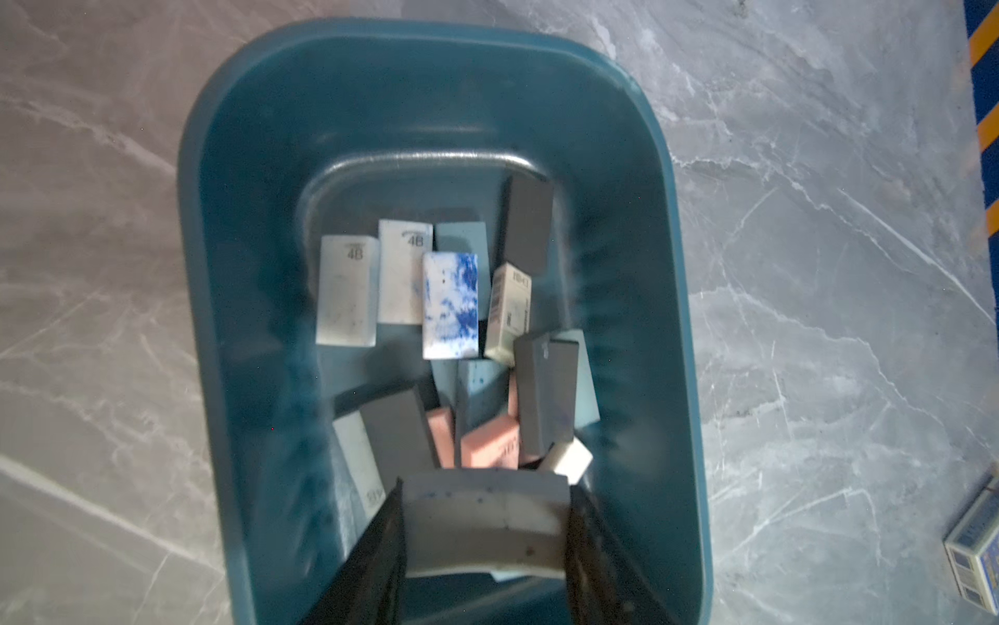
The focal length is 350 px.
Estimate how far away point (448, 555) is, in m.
0.085
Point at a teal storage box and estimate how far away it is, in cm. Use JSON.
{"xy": [355, 122], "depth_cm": 14.1}
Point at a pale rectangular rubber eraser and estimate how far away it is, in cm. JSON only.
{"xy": [449, 270], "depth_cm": 15.4}
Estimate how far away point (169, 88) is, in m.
0.146
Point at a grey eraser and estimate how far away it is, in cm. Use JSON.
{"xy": [528, 191], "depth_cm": 17.7}
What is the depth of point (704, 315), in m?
0.226
